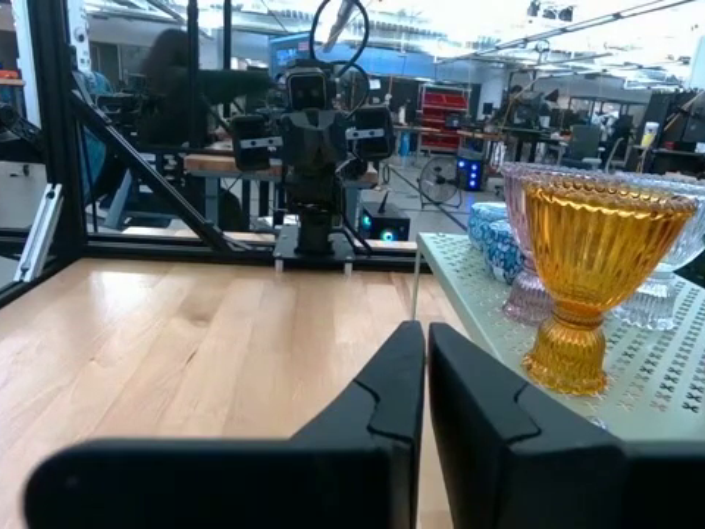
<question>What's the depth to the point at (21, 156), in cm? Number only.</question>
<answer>76.5</answer>
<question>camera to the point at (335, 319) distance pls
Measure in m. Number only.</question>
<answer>0.595</answer>
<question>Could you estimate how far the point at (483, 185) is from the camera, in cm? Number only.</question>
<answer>516.6</answer>
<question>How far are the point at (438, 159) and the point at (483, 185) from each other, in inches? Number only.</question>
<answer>25.0</answer>
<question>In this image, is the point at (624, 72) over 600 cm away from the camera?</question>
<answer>No.</answer>
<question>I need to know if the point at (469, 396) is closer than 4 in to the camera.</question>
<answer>Yes.</answer>
